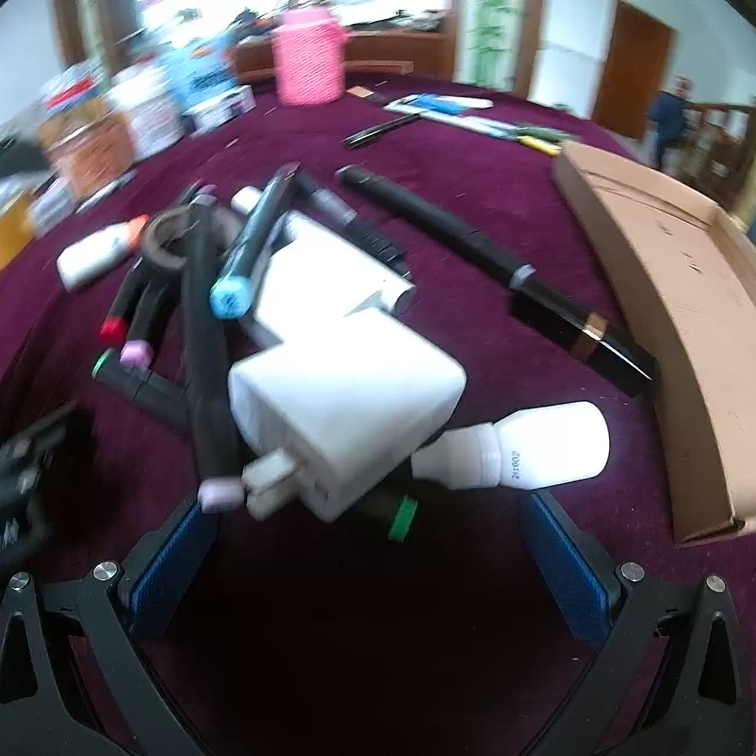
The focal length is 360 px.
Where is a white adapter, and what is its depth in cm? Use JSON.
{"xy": [339, 402], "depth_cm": 8.0}
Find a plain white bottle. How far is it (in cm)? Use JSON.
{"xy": [539, 447], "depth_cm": 9.2}
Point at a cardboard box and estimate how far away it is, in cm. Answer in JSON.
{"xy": [636, 216], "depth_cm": 17.6}
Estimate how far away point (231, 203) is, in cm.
17.5
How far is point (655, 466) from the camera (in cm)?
9.6
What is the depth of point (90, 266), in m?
0.15
